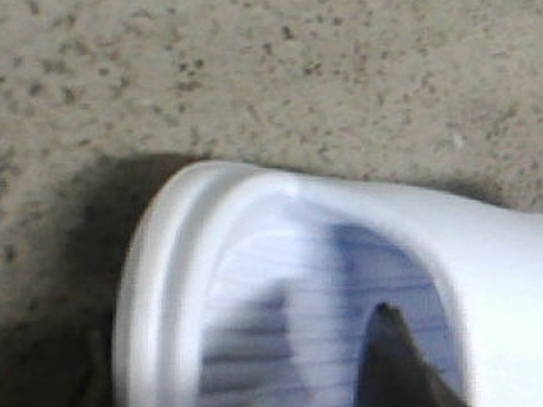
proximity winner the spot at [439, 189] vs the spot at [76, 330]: spot at [76, 330]
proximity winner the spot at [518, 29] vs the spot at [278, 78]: spot at [278, 78]
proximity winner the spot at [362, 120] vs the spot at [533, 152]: spot at [362, 120]
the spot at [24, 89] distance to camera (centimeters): 12.8
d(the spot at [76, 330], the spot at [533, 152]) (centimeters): 16.1
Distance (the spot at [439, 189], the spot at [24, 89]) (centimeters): 11.3
